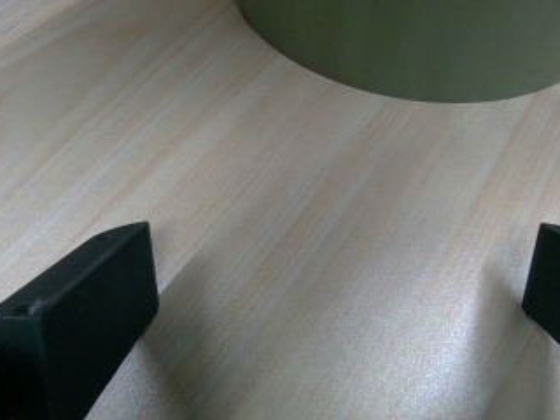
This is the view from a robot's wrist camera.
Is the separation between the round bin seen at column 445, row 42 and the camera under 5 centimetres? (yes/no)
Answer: No.
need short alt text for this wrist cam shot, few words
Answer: Gripper above a wooden surface
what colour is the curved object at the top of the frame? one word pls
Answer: Green
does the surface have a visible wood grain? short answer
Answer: Yes, it does
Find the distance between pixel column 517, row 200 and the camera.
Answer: About 10.7 centimetres from the camera.
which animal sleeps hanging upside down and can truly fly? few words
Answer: A bat
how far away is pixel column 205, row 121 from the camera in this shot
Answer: Somewhere near 12.7 centimetres.
